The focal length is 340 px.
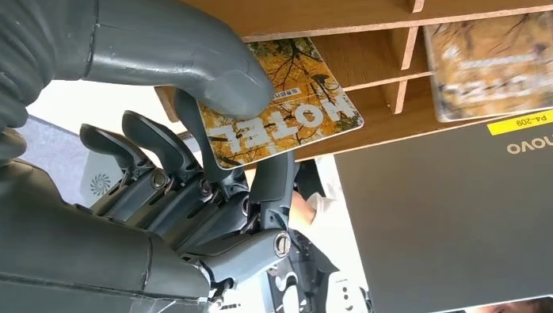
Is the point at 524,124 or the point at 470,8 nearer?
the point at 470,8

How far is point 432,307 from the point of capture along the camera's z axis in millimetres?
229

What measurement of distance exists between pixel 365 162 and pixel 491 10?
0.593 ft

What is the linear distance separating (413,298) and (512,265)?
68mm

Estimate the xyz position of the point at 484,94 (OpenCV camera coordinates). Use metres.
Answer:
(0.076, -0.022, 0.128)

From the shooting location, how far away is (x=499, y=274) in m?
0.230

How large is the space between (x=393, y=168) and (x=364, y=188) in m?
0.029

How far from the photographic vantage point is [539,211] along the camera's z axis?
0.242m

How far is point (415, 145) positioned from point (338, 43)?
177mm

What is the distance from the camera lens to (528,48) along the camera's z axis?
128 mm

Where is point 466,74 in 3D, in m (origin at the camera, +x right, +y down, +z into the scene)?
(0.069, -0.030, 0.128)

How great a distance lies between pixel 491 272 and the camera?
0.232 meters

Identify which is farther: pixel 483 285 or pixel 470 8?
pixel 483 285

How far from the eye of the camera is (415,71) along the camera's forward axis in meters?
0.130

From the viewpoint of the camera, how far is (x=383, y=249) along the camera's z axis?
0.253 m

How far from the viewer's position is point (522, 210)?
0.245 m

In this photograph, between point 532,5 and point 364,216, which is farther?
point 364,216
